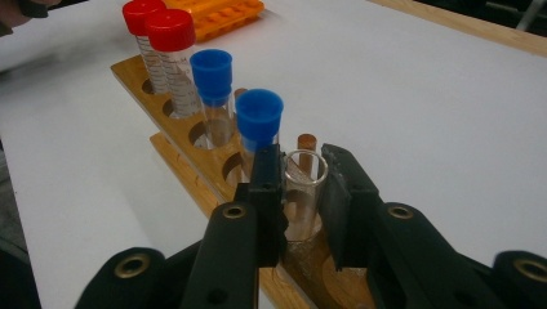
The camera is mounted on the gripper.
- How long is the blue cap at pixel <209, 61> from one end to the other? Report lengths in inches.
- 0.9 in.
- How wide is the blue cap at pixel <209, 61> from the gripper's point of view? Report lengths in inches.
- 0.6 in.
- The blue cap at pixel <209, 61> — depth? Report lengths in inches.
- 4.4 in.
